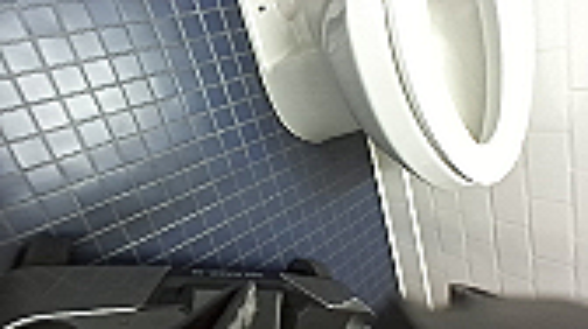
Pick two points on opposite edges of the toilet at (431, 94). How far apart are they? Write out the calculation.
Real span: about 54.2 cm
Edges: (267, 94), (530, 94)
Span in the image = 530 - 267 = 263 px
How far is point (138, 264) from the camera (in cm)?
66.3
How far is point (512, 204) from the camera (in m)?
0.725
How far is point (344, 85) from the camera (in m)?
0.505
